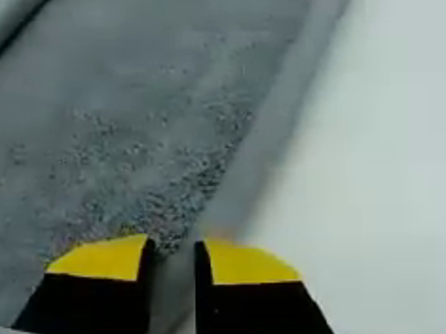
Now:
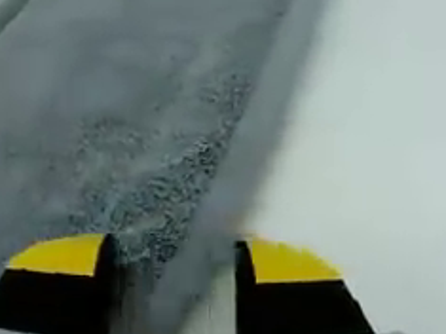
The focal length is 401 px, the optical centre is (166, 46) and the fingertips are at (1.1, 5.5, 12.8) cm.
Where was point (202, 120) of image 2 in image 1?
[206, 135]
